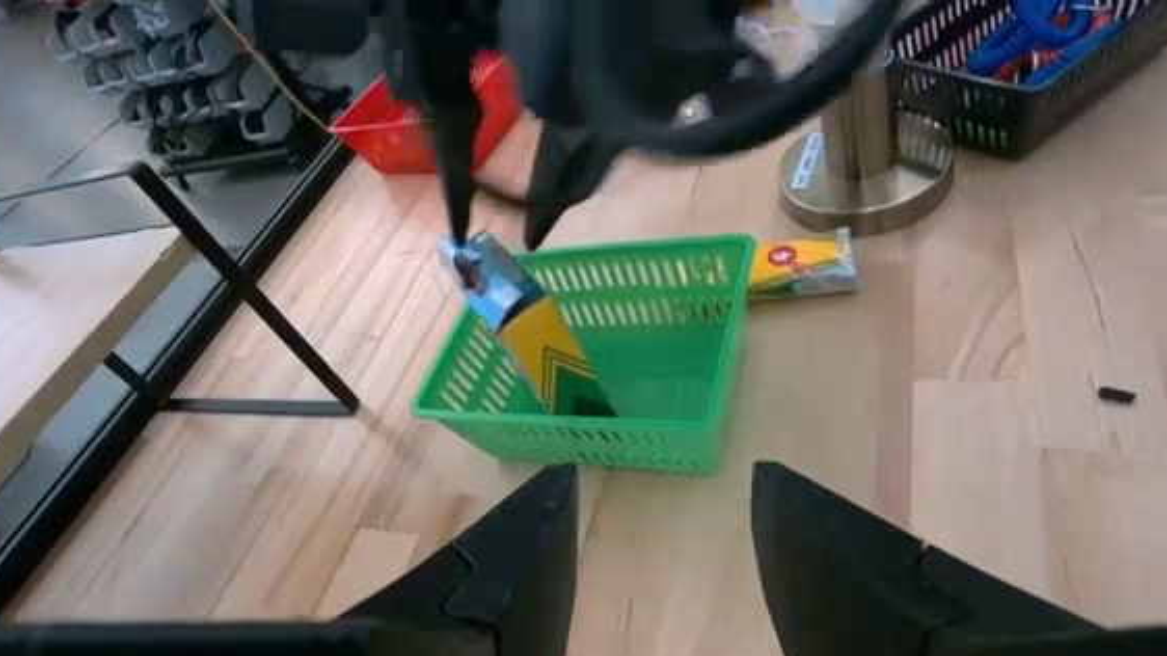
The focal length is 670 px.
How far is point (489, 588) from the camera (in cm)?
6.6
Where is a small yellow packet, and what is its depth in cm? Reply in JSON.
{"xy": [802, 266], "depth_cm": 35.3}
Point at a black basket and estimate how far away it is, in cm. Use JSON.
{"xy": [1001, 115], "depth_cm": 35.4}
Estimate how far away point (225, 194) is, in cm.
305.2
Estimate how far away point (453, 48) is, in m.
0.212
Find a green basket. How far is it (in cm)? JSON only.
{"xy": [650, 297], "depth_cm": 36.5}
